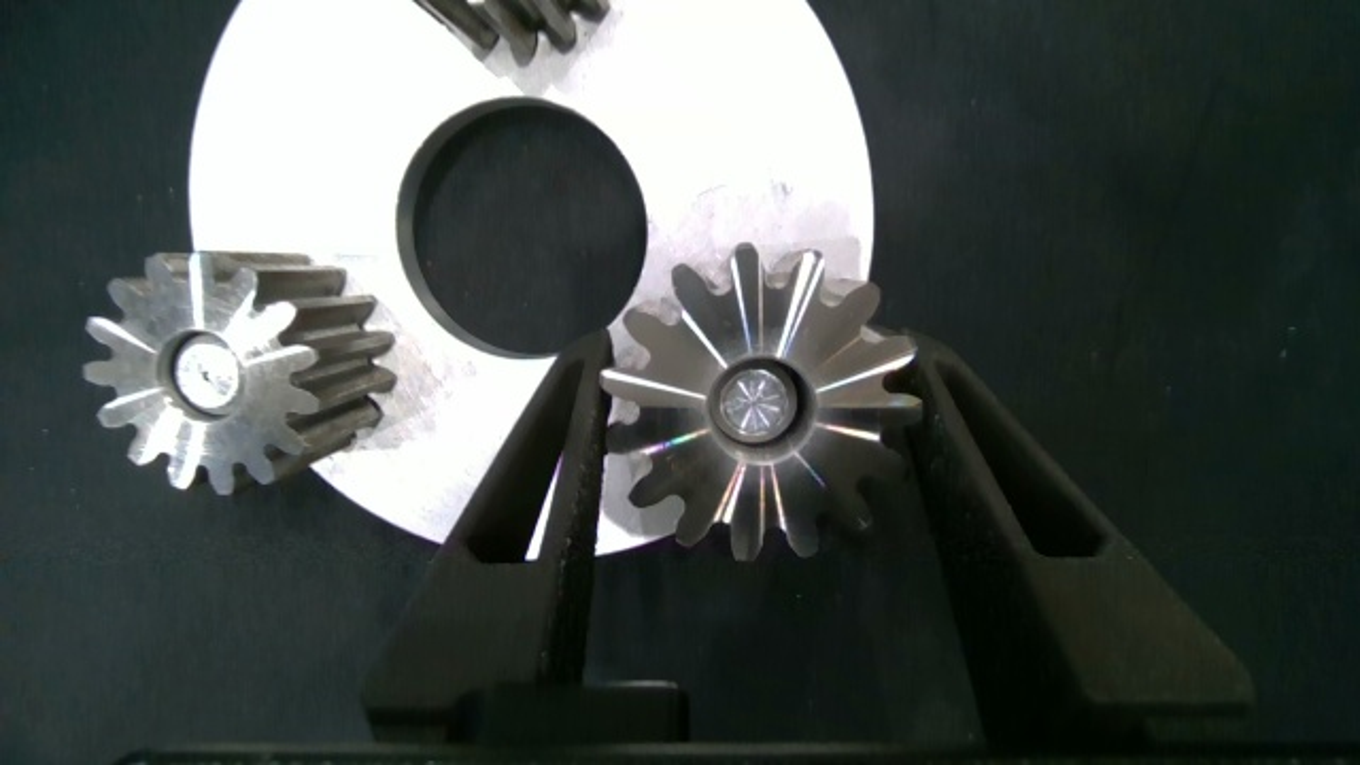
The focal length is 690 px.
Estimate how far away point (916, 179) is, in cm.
13.5
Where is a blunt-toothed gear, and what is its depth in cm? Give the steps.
Position in the image: (243, 375)
Endpoints: (240, 253), (240, 485)
Size in the image = 485 − 253 = 232 px
Physical size ≈ 4.0 cm
Depth = focal length × physical size ÷ size in the image = 690 × 4.0 ÷ 232 = 11.9 cm
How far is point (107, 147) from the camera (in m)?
0.146
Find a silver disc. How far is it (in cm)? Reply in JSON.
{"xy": [706, 77], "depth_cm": 12.7}
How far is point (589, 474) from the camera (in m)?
0.095
